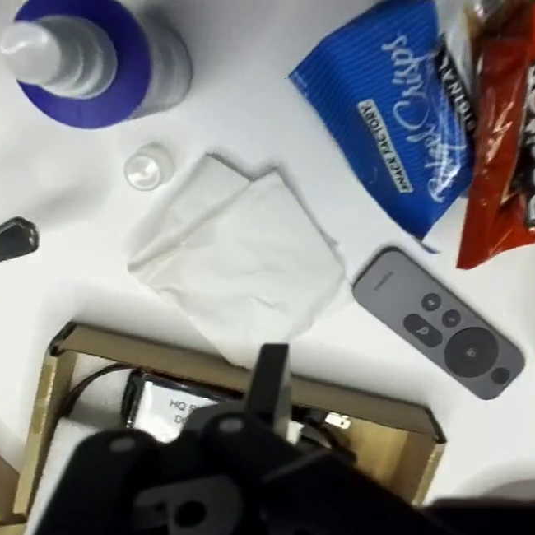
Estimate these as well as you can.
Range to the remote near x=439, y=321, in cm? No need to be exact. 42
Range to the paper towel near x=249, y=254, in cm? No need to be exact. 40
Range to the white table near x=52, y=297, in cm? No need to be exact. 40
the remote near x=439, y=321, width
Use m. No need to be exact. 0.05
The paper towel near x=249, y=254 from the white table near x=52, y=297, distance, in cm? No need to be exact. 13
